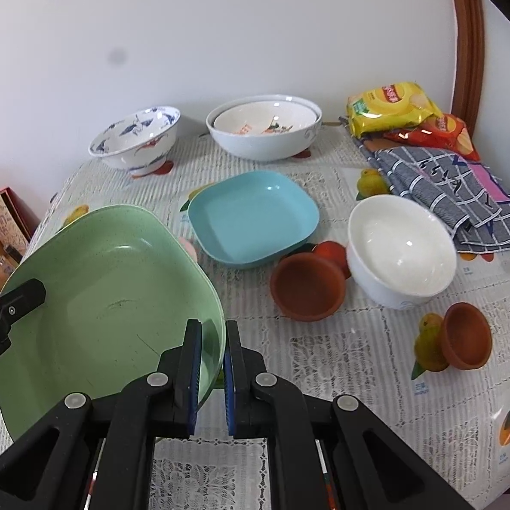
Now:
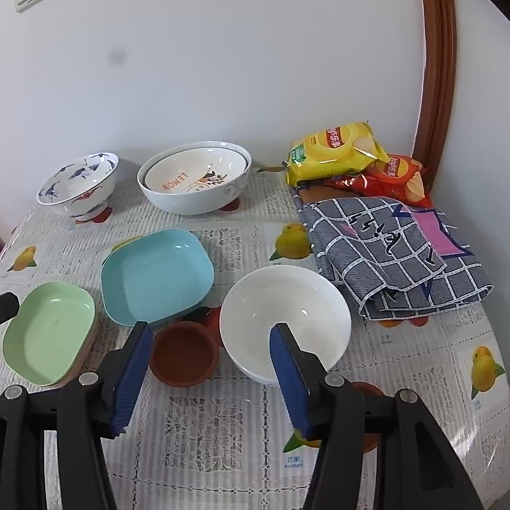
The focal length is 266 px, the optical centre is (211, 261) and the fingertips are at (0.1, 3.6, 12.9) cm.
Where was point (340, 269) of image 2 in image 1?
[427, 203]
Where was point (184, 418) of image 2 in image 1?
[313, 358]
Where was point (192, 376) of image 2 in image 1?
[321, 308]
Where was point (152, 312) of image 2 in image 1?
[251, 253]
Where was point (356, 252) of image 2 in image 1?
[438, 189]
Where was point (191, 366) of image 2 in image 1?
[318, 299]
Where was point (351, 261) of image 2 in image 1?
[436, 196]
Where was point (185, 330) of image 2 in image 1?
[305, 261]
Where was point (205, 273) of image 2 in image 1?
[304, 212]
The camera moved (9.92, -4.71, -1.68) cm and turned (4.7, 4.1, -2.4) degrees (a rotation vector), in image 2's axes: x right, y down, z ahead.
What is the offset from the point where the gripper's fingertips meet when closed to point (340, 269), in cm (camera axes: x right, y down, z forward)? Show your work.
Same point in image 1: (427, 203)
Lens distortion: too large to triangulate
Depth ≈ 27.3 cm
Right of the camera ≈ 14.5 cm
Down from the camera ≈ 0.9 cm
From the fingertips = (right, down, depth) - fingertips = (14.5, 0.9, 27.3) - (0.1, 3.6, 12.9) = (14.4, -2.7, 14.4) cm
Between the fingers? no
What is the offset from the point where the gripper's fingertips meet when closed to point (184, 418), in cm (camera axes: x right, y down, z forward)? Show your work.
Same point in image 1: (313, 358)
Lens distortion: too large to triangulate
Depth ≈ 23.1 cm
Right of the camera ≈ -2.7 cm
Down from the camera ≈ 15.7 cm
From the fingertips = (right, down, depth) - fingertips = (-2.7, 15.7, 23.1) - (0.1, 3.6, 12.9) = (-2.8, 12.1, 10.2) cm
Between the fingers? no
